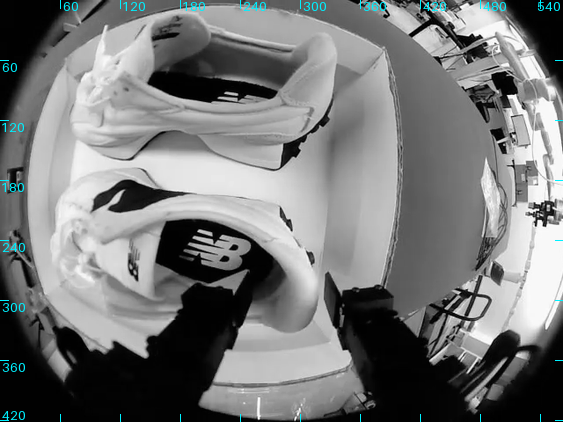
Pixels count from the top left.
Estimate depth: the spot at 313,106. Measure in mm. Around 105 millimeters
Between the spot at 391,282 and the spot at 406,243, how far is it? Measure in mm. Around 68 millimeters
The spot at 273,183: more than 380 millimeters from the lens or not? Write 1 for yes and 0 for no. 0
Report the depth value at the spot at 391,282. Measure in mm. Around 247 millimeters
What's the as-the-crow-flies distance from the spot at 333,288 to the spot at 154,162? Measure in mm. Around 206 millimeters
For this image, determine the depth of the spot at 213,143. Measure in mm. Around 168 millimeters
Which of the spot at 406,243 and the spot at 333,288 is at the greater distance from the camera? The spot at 406,243
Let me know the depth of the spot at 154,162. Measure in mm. Around 161 millimeters
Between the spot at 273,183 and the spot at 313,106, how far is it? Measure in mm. Around 99 millimeters
